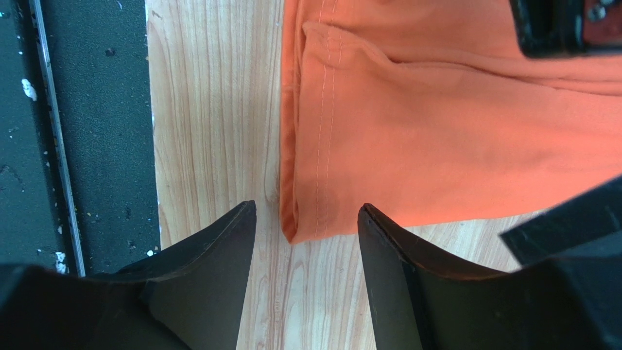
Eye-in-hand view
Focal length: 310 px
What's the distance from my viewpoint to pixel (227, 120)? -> ~0.144 metres
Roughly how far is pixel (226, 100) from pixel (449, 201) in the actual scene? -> ~0.148 metres
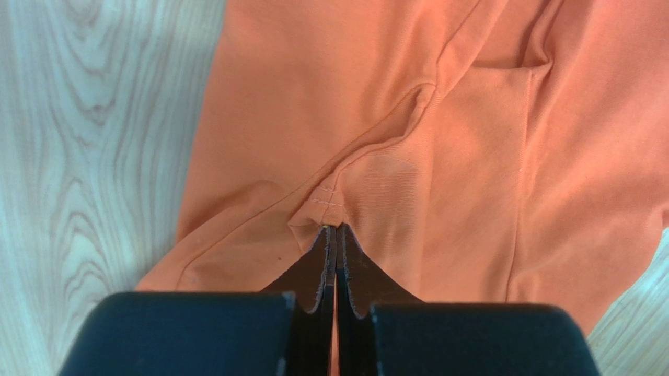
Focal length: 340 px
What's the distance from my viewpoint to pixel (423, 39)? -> ~0.126 metres
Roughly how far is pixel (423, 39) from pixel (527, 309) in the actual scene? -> ~0.116 metres
